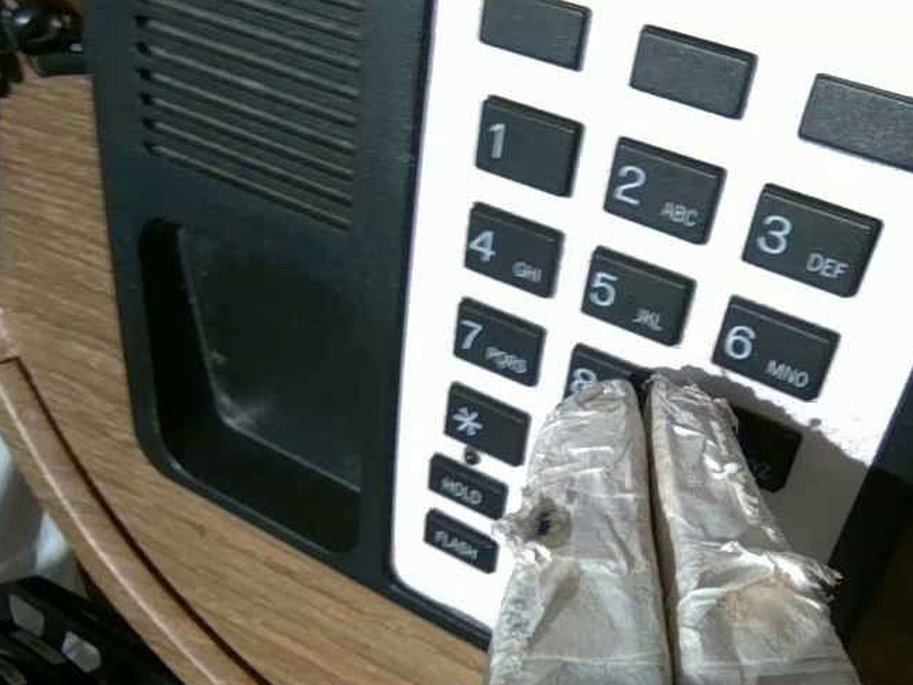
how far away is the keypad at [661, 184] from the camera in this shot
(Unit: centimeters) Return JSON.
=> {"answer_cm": 12.0}
